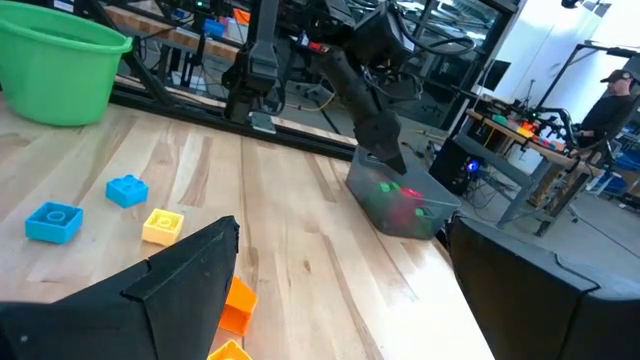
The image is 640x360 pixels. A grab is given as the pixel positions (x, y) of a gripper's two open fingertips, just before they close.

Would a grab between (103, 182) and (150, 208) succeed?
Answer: Yes

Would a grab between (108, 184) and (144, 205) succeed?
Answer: Yes

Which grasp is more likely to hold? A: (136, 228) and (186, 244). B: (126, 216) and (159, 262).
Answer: A

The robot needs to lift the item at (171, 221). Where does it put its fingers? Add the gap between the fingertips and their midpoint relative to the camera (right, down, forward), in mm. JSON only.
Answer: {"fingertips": [[137, 227], [188, 240]], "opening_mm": 54, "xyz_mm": [-167, 62, 351]}

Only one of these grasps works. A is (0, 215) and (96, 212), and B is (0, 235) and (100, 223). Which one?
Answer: B

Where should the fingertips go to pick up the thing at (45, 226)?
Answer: [[22, 222], [87, 236]]

